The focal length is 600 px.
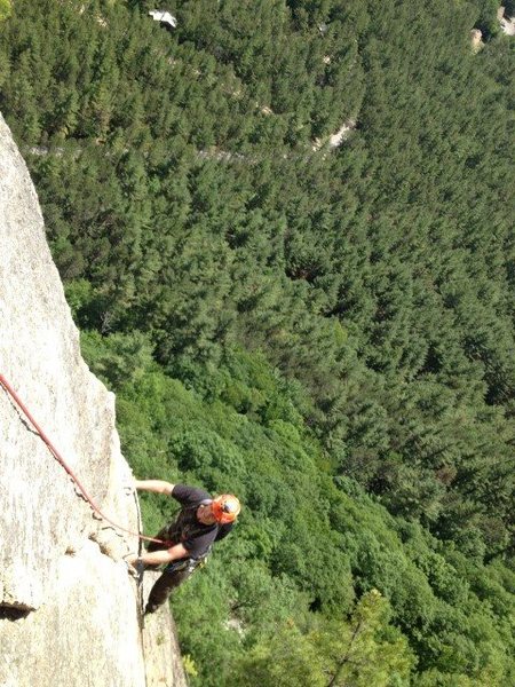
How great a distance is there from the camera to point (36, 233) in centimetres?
966

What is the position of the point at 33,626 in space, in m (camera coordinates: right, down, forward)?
(-2.87, 3.64, 7.72)

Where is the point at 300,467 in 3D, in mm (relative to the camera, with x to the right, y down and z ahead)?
(3674, 10631, 51469)

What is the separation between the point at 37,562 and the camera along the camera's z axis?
7.81 metres

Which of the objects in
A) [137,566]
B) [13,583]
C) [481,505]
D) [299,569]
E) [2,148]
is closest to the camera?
[13,583]

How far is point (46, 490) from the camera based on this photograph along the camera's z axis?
819 centimetres

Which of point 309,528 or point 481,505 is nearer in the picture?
point 309,528

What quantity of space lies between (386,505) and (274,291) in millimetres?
28556

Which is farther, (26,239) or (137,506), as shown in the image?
(137,506)

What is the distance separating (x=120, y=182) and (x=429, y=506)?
5199cm

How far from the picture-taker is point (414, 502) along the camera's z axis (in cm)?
5972

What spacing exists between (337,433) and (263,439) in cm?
1446

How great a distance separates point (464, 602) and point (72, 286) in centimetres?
4485

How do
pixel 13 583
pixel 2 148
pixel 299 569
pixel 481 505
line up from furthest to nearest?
pixel 481 505
pixel 299 569
pixel 2 148
pixel 13 583

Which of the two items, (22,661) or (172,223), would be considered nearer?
(22,661)

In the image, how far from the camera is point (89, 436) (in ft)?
33.4

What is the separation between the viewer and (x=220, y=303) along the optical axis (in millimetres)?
63156

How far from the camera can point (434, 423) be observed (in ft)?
251

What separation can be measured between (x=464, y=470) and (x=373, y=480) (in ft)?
51.0

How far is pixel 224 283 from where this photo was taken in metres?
68.3

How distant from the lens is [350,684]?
1845 cm

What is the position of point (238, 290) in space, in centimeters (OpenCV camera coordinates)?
(-219, -617, 6969)

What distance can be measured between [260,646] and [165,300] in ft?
137
